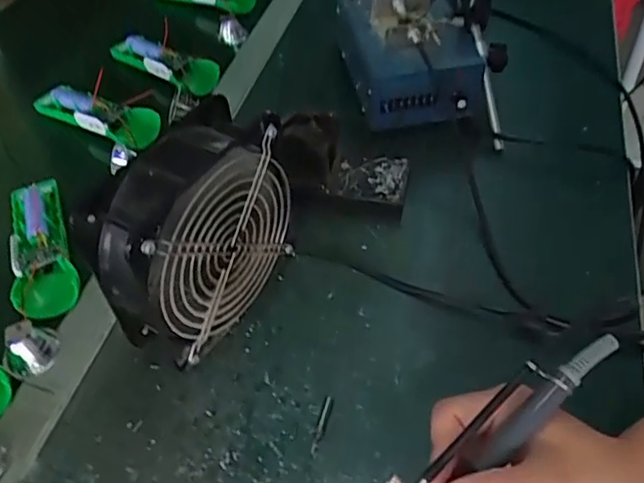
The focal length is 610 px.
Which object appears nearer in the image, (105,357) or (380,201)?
(105,357)

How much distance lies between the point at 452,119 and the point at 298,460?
12.23 inches

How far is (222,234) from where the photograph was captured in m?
0.397

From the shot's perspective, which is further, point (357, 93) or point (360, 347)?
point (357, 93)

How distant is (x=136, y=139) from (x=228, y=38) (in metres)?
0.141

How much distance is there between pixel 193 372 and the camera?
1.390ft

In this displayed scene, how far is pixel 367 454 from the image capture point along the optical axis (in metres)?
0.395

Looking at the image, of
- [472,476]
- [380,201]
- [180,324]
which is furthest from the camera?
[380,201]

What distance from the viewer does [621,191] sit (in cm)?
54.4

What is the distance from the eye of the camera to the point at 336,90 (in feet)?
1.775

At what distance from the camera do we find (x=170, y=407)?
41.4 cm

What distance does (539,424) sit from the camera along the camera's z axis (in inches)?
11.91

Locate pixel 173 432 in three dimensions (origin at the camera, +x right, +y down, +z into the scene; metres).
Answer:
(-0.098, 0.126, 0.404)

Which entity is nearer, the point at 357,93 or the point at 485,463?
the point at 485,463

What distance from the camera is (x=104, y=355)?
1.414ft

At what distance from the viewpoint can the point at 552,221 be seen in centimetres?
56.0

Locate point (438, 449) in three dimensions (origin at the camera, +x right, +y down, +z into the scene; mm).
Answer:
(58, 103, 302)

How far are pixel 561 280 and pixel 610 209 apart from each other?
0.366 feet

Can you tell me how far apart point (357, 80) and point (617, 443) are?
0.328 metres

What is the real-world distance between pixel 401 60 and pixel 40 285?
321 millimetres

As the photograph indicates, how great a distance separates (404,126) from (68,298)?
0.318 metres

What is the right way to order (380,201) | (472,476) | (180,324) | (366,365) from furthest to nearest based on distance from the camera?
(380,201) > (366,365) > (180,324) > (472,476)

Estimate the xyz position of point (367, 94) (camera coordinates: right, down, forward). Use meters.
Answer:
(0.036, -0.117, 0.484)
